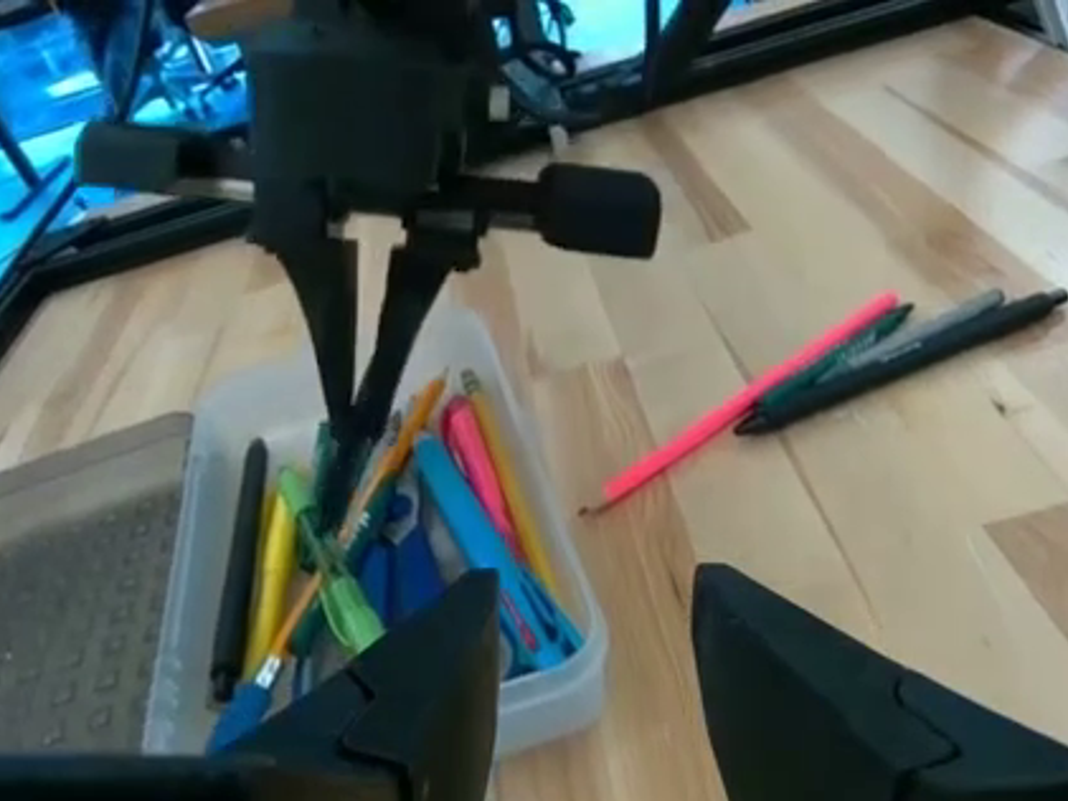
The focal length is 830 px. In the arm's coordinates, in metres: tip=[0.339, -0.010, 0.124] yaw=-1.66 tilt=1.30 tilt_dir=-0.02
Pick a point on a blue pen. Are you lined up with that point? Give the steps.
Blue pen: pixel (539, 632)
Spot straight below the gripper: below the picture
Error right in the picture ≈ -0.034 m
Error up in the picture ≈ 0.094 m
Picture right, in the arm's axes = (cos(yaw), sin(yaw)) = (cos(-1.66), sin(-1.66)) = (-0.089, -0.996)
Picture up, in the arm's axes = (-sin(yaw), cos(yaw)) = (0.996, -0.089)
Move = error right × picture right + error up × picture up = -0.034 × (-0.089, -0.996) + 0.094 × (0.996, -0.089) = (0.097, 0.025) m
Goal = tip + move = (0.339, -0.010) + (0.097, 0.025) = (0.436, 0.015) m
Distance to move = √(0.097² + 0.025²) = 0.100 m
Lined up (within 0.02 m)? 0.100 ≥ 0.02, so no
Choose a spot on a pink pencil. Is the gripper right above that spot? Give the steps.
Pink pencil: pixel (630, 480)
Spot straight below the gripper: below the picture
Error right in the picture ≈ 0.001 m
Error up in the picture ≈ 0.170 m
Picture right, in the arm's axes = (cos(yaw), sin(yaw)) = (cos(-1.66), sin(-1.66)) = (-0.089, -0.996)
Picture up, in the arm's axes = (-sin(yaw), cos(yaw)) = (0.996, -0.089)
Move = error right × picture right + error up × picture up = 0.001 × (-0.089, -0.996) + 0.170 × (0.996, -0.089) = (0.169, -0.016) m
Goal = tip + move = (0.339, -0.010) + (0.169, -0.016) = (0.508, -0.026) m
Distance to move = √(0.169² + (-0.016)²) = 0.170 m
Lined up (within 0.02 m)? 0.170 ≥ 0.02, so no
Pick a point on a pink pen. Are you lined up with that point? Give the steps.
Pink pen: pixel (460, 427)
Spot straight below the gripper: below the picture
Error right in the picture ≈ -0.064 m
Error up in the picture ≈ 0.208 m
Picture right, in the arm's axes = (cos(yaw), sin(yaw)) = (cos(-1.66), sin(-1.66)) = (-0.089, -0.996)
Picture up, in the arm's axes = (-sin(yaw), cos(yaw)) = (0.996, -0.089)
Move = error right × picture right + error up × picture up = -0.064 × (-0.089, -0.996) + 0.208 × (0.996, -0.089) = (0.213, 0.045) m
Goal = tip + move = (0.339, -0.010) + (0.213, 0.045) = (0.552, 0.035) m
Distance to move = √(0.213² + 0.045²) = 0.218 m
Lined up (within 0.02 m)? 0.218 ≥ 0.02, so no
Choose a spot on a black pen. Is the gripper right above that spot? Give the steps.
Black pen: pixel (1023, 313)
Spot straight below the gripper: below the picture
Error right in the picture ≈ 0.163 m
Error up in the picture ≈ 0.217 m
Picture right, in the arm's axes = (cos(yaw), sin(yaw)) = (cos(-1.66), sin(-1.66)) = (-0.089, -0.996)
Picture up, in the arm's axes = (-sin(yaw), cos(yaw)) = (0.996, -0.089)
Move = error right × picture right + error up × picture up = 0.163 × (-0.089, -0.996) + 0.217 × (0.996, -0.089) = (0.202, -0.182) m
Goal = tip + move = (0.339, -0.010) + (0.202, -0.182) = (0.541, -0.192) m
Distance to move = √(0.202² + (-0.182)²) = 0.272 m
Lined up (within 0.02 m)? 0.272 ≥ 0.02, so no
